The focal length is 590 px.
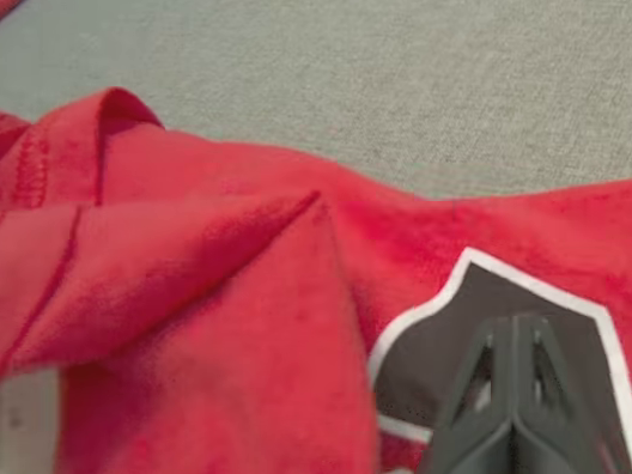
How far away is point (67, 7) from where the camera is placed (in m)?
0.429

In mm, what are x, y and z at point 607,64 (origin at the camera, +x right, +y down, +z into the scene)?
(93, -58, 181)

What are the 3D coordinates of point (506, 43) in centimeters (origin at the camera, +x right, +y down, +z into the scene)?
(6.8, -7.1, 21.1)

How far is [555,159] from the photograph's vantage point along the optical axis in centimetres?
16.0

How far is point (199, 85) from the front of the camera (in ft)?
0.897

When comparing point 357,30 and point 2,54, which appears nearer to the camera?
point 357,30

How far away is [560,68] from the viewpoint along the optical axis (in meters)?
0.188

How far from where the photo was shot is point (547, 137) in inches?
6.61

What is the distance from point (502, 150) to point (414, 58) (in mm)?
70

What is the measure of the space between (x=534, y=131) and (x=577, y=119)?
14 mm

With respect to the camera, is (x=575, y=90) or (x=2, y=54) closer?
(x=575, y=90)

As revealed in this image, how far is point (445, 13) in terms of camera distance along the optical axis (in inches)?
9.57

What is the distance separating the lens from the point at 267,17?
301mm

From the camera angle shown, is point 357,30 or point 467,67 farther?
point 357,30

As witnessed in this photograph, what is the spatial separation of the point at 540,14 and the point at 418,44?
0.158 ft

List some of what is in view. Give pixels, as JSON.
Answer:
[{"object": "black number", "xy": [443, 354]}]

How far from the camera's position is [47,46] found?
38.3 cm

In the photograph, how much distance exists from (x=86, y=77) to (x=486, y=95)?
0.688 ft
